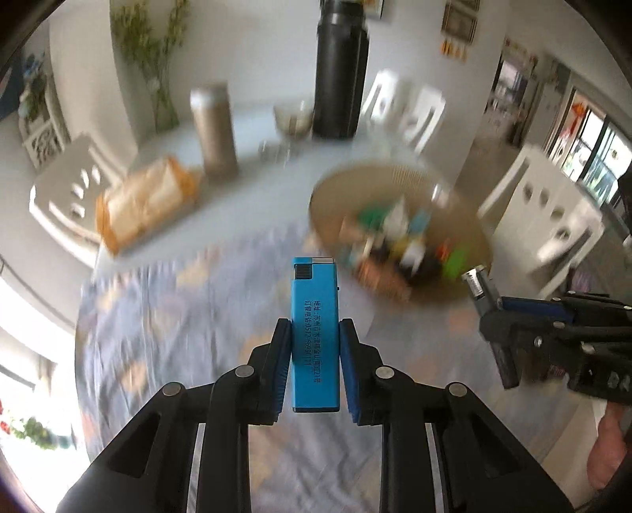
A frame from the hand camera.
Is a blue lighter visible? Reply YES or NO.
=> YES
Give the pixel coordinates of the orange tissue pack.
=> (146, 201)
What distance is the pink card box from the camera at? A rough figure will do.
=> I can't spot any pink card box.
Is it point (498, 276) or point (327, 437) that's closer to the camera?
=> That's point (327, 437).
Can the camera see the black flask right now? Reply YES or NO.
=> YES
